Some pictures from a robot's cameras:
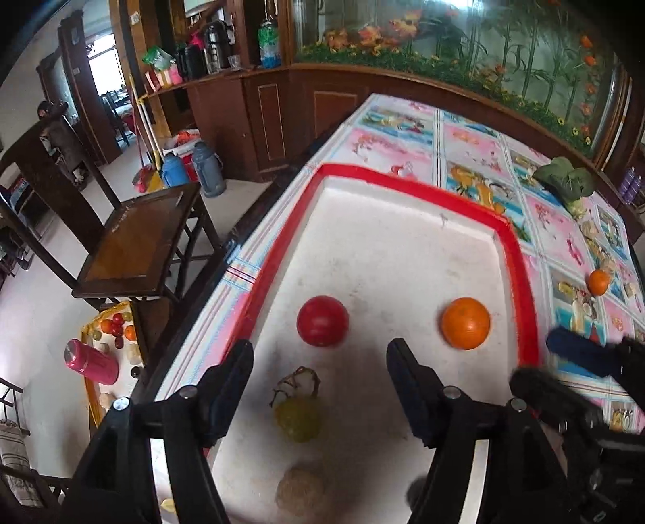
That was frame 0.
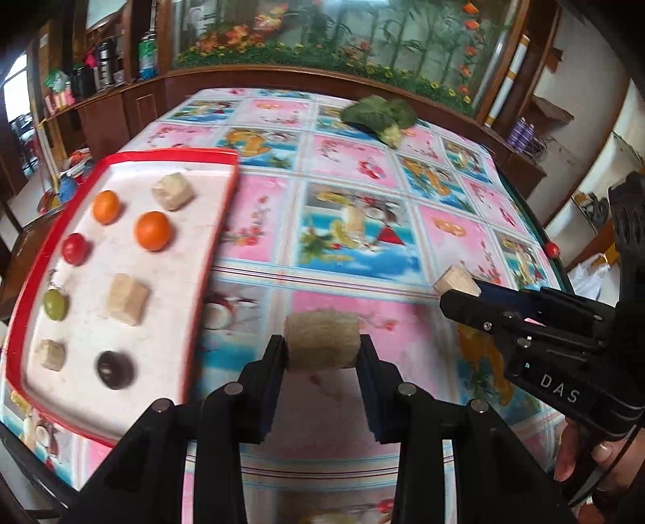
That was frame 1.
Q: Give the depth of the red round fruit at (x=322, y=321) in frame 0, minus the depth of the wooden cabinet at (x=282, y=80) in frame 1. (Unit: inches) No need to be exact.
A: -30 inches
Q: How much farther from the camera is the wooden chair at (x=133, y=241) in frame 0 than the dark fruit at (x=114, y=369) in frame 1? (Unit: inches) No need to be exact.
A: 18 inches
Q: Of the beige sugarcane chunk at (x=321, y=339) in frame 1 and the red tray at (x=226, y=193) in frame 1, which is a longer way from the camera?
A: the red tray
